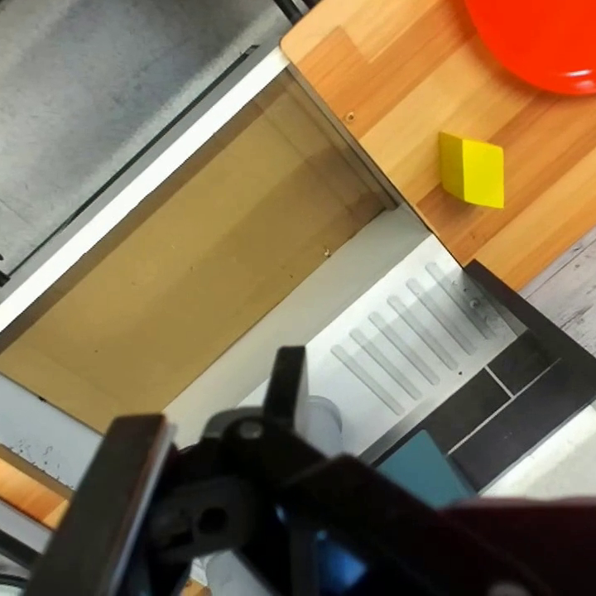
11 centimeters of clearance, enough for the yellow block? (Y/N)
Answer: Y
